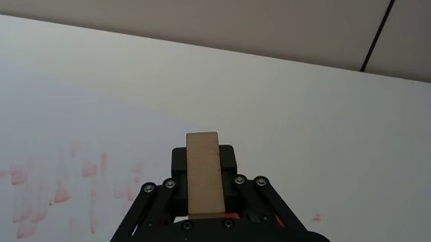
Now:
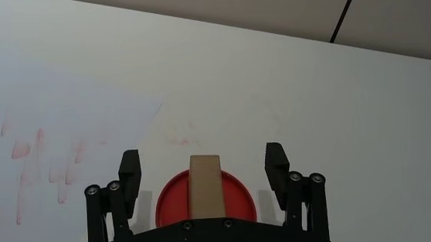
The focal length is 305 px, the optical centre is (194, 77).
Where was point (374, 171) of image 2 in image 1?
[409, 195]
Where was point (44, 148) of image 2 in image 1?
[108, 168]
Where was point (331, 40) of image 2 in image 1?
[362, 69]
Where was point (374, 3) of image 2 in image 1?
[403, 34]
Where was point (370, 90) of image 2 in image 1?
[403, 117]
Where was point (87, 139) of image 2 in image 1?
[144, 161]
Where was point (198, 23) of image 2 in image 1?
[235, 54]
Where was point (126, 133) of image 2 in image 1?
hidden
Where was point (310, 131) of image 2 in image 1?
[344, 156]
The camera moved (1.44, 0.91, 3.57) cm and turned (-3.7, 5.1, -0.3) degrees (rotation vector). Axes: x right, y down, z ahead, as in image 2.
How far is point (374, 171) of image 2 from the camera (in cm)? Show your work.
Same point in image 1: (409, 195)
Lens distortion: small
With the camera's turn undone = (409, 195) rotated by (3.7, -5.1, 0.3) degrees = (366, 168)
Parallax in x = 366 - 374 = -8 px, too small to triangulate
Depth by eye: about 24.4 cm
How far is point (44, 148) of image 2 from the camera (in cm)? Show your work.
Same point in image 1: (108, 168)
Lens distortion: small
With the camera's turn undone = (108, 168) rotated by (3.7, -5.1, 0.3) degrees = (79, 149)
Parallax in x = 79 - 44 = 35 px
Pixels from centre = 79 - 194 = -115 px
Depth = (focal length * move right - pixels from centre * move ahead) / parallax = (305 * 1.44 - (-115) * 3.57) / 35 = (439.2 - (-410.55)) / 35 = 849.75 / 35 = 24.3 cm
